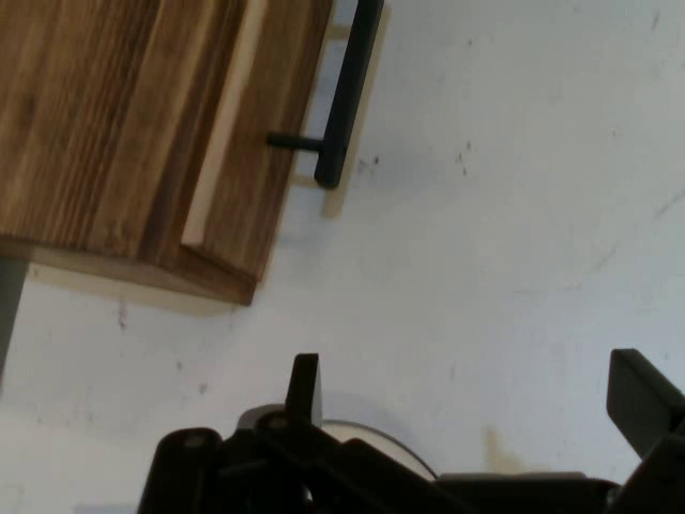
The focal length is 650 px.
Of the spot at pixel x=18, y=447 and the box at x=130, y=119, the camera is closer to the box at x=130, y=119.
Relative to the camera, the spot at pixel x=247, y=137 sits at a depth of 42.6 centimeters.
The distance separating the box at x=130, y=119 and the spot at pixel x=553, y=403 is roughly 32.5 centimeters.
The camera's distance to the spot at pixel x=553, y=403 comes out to 42.7 centimeters.
